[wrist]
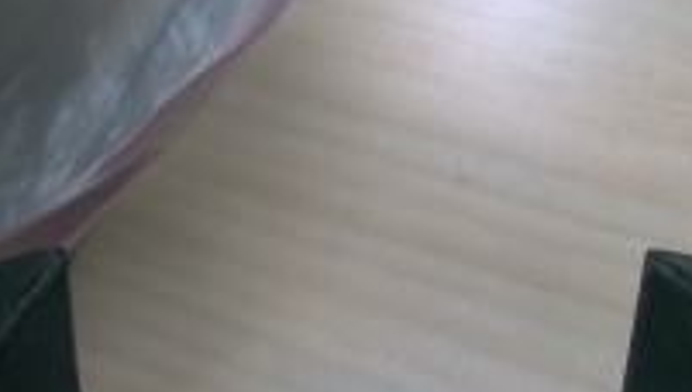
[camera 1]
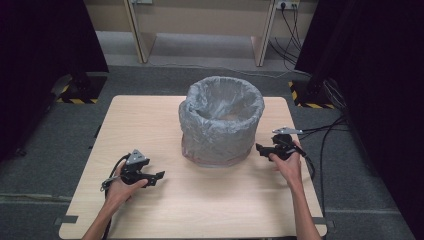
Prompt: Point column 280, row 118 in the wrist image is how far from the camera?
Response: Approximately 19.6 cm.

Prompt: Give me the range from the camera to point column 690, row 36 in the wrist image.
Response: 21.5 cm or so.

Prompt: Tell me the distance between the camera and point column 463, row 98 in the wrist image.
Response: I'd estimate 20.1 cm.

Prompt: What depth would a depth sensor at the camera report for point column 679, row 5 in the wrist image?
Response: Approximately 22.2 cm.

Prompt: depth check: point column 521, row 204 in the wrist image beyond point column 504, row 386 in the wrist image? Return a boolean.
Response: True

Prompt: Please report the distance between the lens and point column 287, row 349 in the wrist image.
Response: 15.9 cm from the camera.

